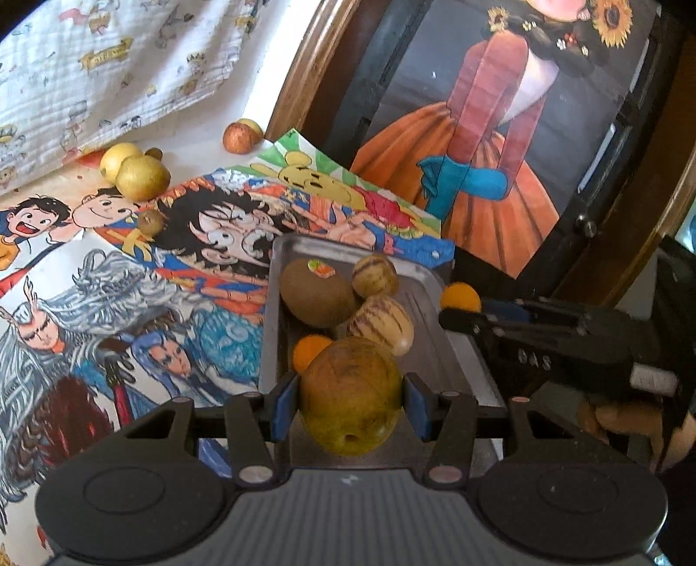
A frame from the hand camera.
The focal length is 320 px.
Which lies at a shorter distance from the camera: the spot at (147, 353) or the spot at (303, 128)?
The spot at (147, 353).
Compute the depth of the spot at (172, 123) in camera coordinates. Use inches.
Close to 16.1 inches.
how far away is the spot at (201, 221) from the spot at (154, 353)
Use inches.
~7.3 inches
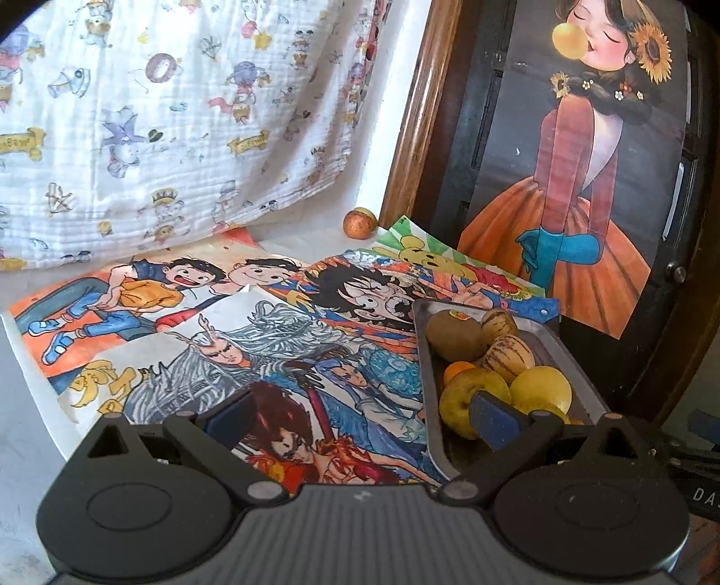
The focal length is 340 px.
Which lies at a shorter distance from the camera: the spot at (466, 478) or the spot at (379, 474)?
The spot at (466, 478).
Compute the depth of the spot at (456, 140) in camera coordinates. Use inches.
Close to 32.8 inches.
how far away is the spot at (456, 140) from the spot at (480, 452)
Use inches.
~34.5 inches
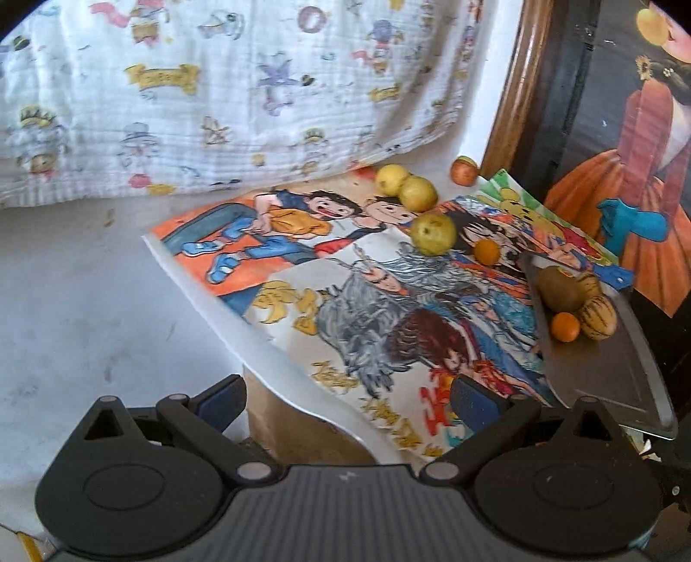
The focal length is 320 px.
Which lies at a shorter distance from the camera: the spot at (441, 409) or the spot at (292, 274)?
The spot at (441, 409).
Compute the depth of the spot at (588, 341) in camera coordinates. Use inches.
Close to 11.3 inches.
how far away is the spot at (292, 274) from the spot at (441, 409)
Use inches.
~6.3 inches
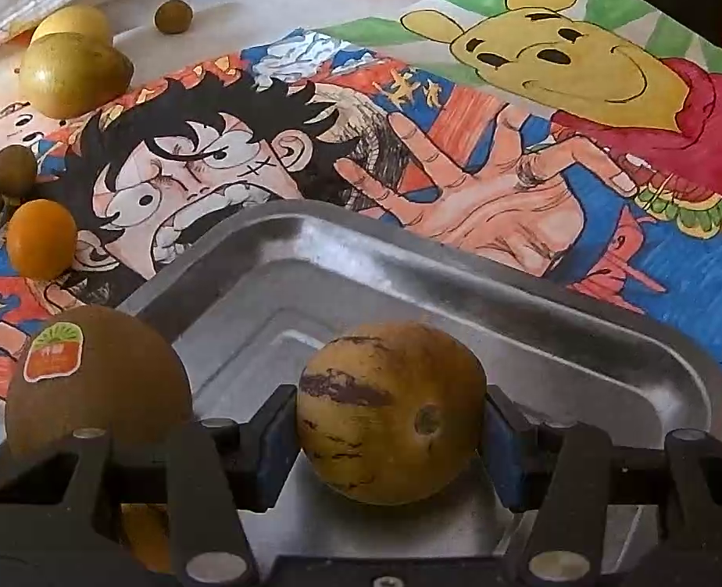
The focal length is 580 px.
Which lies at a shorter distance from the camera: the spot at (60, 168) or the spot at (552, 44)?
The spot at (60, 168).
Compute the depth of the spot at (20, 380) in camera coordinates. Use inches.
Close to 5.4 inches.
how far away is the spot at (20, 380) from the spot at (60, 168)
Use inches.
~7.2 inches
